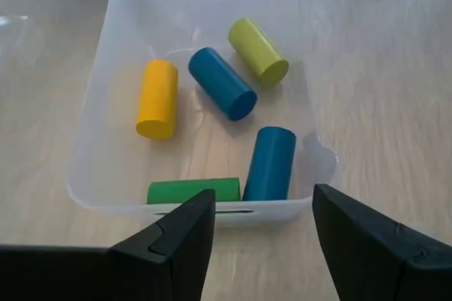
**Question:** After a 180-degree roll of the camera about its lens axis, is the yellow-green cylinder near (253, 46) pictured to the right or left of the yellow block near (156, 117)?
**Answer:** Left.

**Question:** If the yellow block near (156, 117) got shoved toward the yellow-green cylinder near (253, 46), would it move to the right from the camera's view?
**Answer:** Yes.

